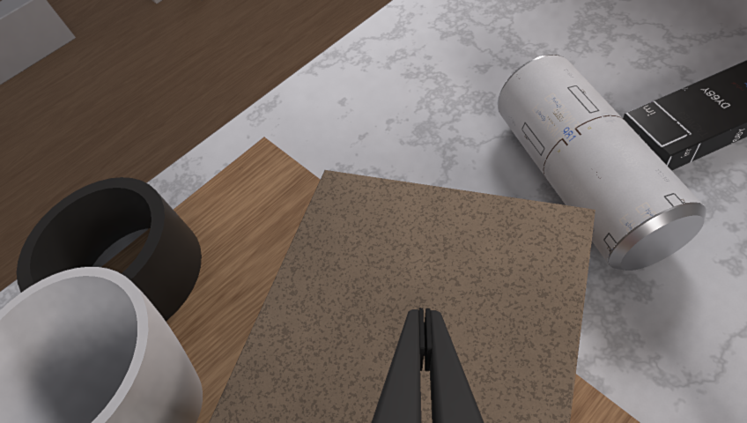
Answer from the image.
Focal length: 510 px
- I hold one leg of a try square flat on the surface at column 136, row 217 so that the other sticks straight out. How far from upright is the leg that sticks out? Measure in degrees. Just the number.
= 90
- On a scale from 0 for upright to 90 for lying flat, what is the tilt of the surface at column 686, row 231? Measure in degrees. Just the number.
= 0
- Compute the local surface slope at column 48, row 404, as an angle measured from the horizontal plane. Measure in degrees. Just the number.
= 79
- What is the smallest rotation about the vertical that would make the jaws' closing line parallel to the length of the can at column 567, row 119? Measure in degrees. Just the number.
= 68
